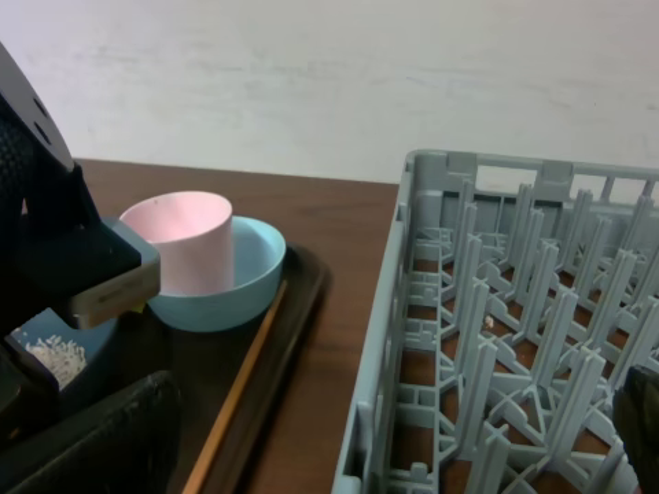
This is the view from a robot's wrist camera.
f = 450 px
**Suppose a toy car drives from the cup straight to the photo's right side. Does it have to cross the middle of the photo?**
yes

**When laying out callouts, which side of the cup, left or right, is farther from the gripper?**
left

